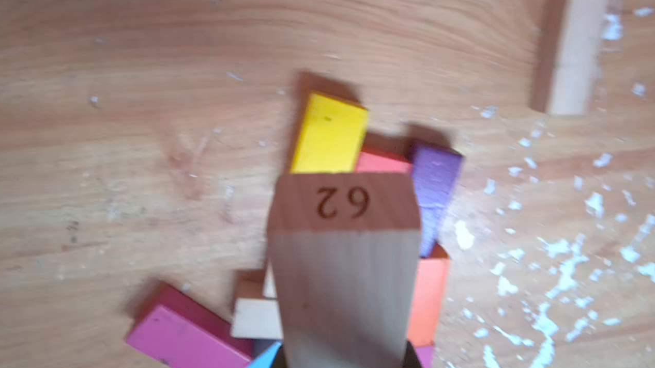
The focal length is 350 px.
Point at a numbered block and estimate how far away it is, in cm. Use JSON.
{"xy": [344, 225], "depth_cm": 5.7}
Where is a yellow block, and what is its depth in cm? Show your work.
Position in the image: (333, 126)
Opposite edges: (300, 131), (360, 149)
Size in pixels = sqrt((360 - 300)**2 + (149 - 131)**2) = 63 px
Real size ~ 3.1 cm
Distance = focal length * real size / size in pixels = 350 * 3.1 / 63 = 17.2 cm
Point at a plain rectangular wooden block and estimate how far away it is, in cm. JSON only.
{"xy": [564, 79], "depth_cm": 18.6}
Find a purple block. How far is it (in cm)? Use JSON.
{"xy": [182, 335], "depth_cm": 18.4}
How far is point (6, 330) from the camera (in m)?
0.177
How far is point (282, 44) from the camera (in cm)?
16.4
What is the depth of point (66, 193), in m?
0.164
